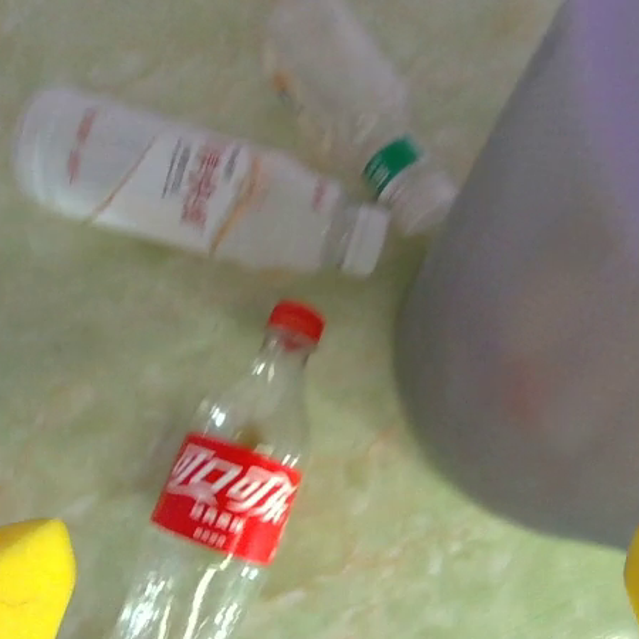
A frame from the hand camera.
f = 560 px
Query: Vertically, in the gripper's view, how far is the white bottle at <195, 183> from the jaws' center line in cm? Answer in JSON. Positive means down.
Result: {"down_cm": -0.3}
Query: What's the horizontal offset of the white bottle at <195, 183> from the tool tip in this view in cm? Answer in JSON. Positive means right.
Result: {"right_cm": -8.1}
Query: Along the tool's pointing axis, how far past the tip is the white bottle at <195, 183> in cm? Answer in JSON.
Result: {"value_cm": 22.0}
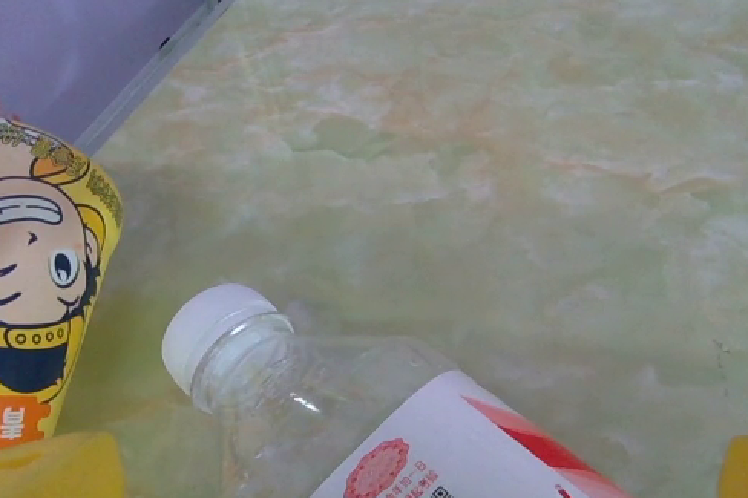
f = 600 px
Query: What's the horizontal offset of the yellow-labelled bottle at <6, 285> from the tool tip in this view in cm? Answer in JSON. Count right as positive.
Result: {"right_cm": -10.3}
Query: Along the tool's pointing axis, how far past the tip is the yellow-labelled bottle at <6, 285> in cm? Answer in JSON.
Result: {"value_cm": 5.3}
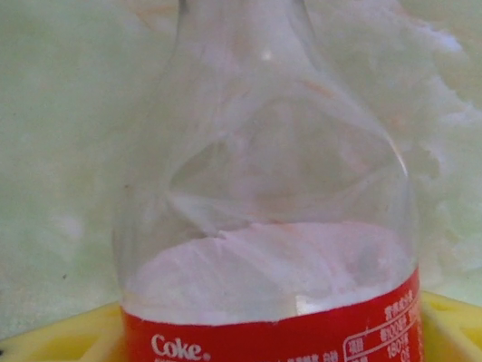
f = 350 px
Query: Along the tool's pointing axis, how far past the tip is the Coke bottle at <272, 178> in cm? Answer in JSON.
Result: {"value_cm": 2.4}
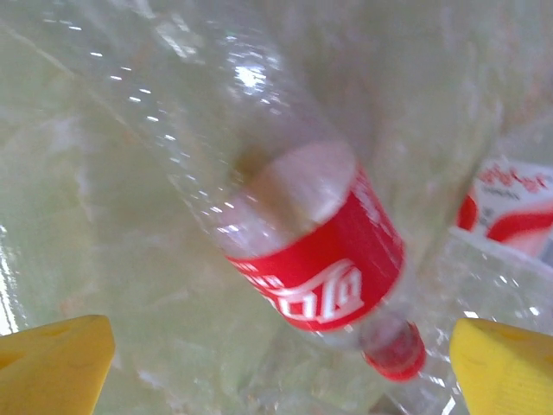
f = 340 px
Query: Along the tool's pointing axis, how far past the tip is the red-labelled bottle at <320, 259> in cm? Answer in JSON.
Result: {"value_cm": 1.9}
